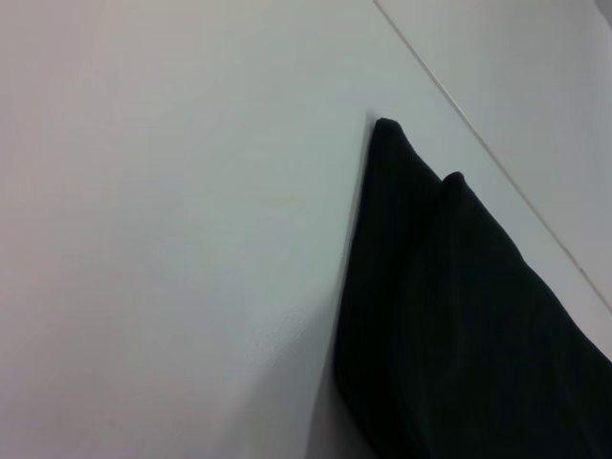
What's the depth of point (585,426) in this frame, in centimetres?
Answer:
37.1
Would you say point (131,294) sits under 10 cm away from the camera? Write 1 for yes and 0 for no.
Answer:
0
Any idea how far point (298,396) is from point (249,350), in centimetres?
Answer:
2.8
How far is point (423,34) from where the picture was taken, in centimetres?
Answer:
37.0
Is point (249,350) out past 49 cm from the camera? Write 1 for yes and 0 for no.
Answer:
0
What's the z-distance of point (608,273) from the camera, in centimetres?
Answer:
55.3
